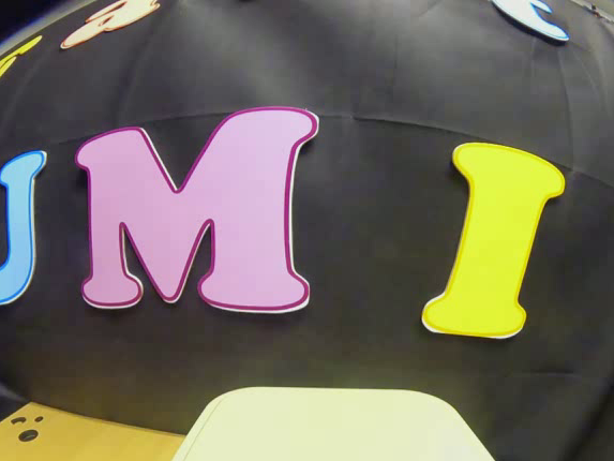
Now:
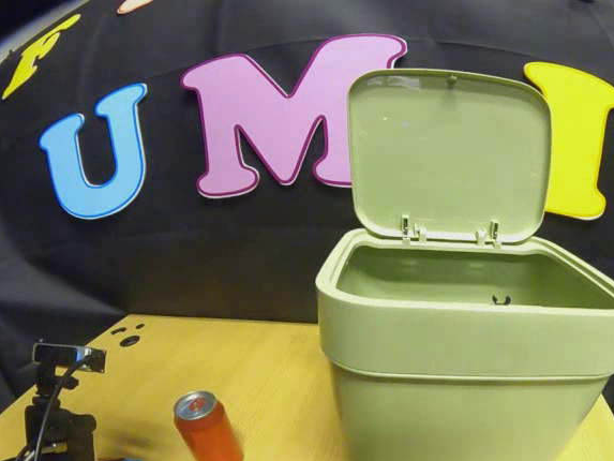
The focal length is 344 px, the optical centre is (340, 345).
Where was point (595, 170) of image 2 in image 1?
[518, 280]
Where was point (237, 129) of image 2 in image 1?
[122, 227]
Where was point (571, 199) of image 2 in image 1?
[485, 317]
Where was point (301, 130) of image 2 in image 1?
[187, 236]
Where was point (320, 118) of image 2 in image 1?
[208, 223]
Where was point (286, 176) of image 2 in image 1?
[170, 292]
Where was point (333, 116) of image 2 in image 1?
[222, 220]
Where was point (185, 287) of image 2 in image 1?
[77, 389]
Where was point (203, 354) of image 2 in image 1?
out of view
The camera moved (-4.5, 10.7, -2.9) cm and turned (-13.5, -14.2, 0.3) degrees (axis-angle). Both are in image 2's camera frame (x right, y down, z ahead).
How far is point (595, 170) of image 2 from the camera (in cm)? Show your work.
Same point in image 1: (518, 280)
Lens distortion: too large to triangulate
Estimated depth ~ 34.0 cm
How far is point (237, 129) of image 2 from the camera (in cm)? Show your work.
Same point in image 1: (122, 227)
Lens distortion: too large to triangulate
Estimated depth ~ 41.4 cm
